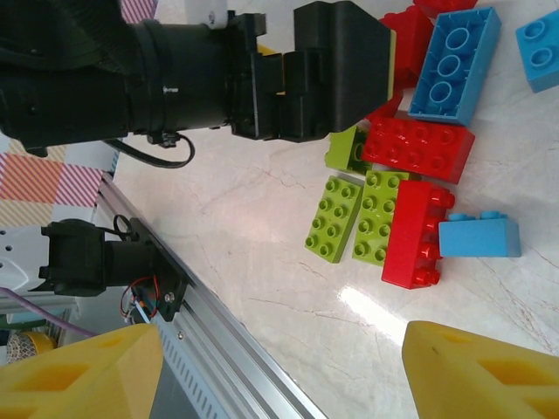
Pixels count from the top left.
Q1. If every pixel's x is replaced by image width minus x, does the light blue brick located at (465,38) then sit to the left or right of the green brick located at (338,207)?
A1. left

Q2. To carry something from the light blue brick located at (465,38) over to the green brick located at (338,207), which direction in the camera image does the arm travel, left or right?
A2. left

